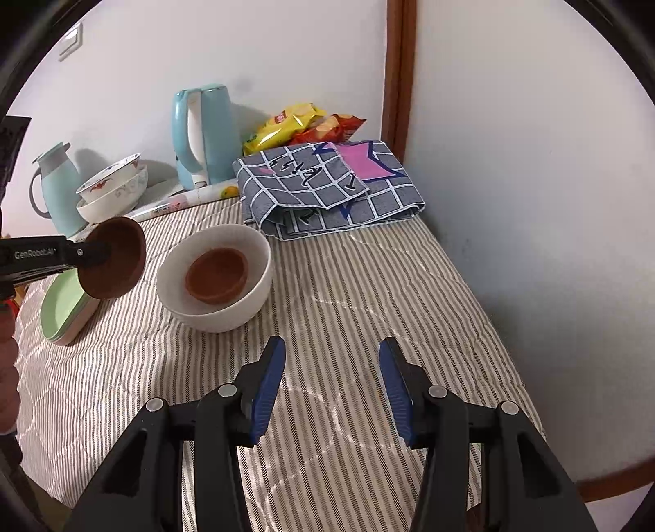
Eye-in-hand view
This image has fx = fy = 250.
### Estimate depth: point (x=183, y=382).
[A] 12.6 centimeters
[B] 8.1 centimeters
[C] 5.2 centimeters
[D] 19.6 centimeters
[D] 19.6 centimeters

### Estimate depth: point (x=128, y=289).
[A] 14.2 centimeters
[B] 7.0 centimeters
[A] 14.2 centimeters

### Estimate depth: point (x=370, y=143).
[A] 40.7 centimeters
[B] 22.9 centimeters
[A] 40.7 centimeters

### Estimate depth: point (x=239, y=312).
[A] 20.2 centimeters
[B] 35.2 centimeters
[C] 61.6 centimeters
[A] 20.2 centimeters

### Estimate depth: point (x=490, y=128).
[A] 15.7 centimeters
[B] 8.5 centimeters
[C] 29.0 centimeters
[C] 29.0 centimeters

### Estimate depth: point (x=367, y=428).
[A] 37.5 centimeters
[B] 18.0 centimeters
[B] 18.0 centimeters

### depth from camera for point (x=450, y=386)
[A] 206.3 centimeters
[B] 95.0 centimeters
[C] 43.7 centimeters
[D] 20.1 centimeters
[D] 20.1 centimeters

